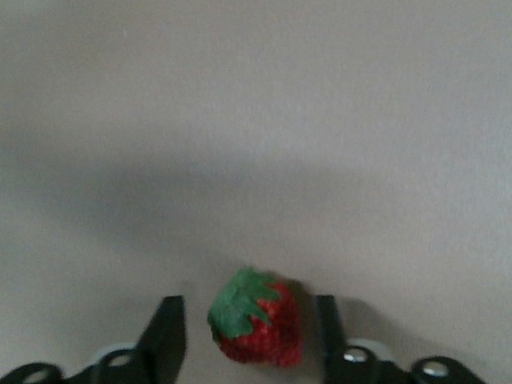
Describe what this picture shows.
A red strawberry with a green leafy top sits on a plain greyish surface between two black gripper fingers.
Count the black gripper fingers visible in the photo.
Two gripper fingers.
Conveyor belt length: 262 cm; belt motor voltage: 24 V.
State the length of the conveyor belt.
The conveyor belt is 262 cm long.
